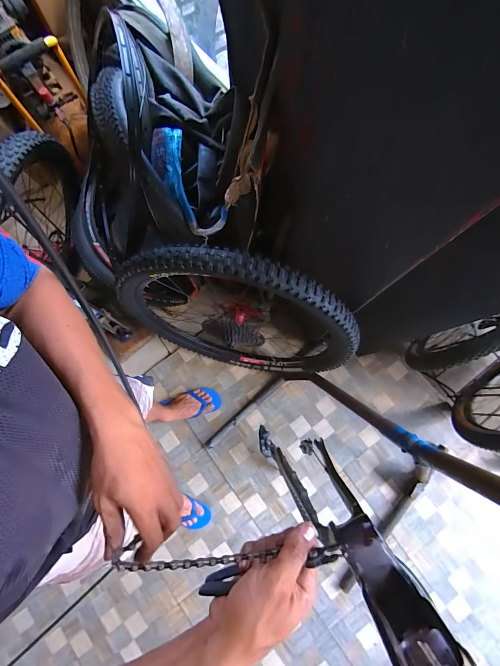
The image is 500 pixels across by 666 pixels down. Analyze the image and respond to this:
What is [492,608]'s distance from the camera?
45.99 inches

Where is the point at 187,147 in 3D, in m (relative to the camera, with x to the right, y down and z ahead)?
(-0.149, -0.445, 0.751)

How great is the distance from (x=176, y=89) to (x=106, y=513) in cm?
93.9

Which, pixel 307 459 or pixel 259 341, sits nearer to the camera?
pixel 259 341

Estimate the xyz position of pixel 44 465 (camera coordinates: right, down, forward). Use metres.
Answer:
(-0.188, 0.121, 0.287)

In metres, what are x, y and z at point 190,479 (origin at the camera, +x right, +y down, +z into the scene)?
(-0.236, 0.582, 1.246)

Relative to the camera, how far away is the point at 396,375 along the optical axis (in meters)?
1.305

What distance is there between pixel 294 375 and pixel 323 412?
0.222 meters

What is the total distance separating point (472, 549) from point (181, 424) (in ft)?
4.040

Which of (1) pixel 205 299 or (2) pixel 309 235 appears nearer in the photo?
(2) pixel 309 235

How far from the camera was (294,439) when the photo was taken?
1273 mm

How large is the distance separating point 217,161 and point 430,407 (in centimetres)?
121.1

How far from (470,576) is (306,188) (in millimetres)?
1528

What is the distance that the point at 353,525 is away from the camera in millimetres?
566

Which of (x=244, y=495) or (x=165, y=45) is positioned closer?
(x=165, y=45)

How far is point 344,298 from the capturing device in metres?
0.733

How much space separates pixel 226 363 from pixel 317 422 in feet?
1.461

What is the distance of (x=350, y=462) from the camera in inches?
49.38

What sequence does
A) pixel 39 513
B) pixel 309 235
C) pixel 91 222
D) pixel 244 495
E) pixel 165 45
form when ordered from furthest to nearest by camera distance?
pixel 244 495 → pixel 91 222 → pixel 165 45 → pixel 309 235 → pixel 39 513

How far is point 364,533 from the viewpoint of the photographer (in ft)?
1.783

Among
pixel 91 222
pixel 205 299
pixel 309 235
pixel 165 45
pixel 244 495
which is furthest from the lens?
pixel 205 299

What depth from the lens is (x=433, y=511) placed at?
1.212m

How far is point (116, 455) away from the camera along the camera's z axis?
32.7cm
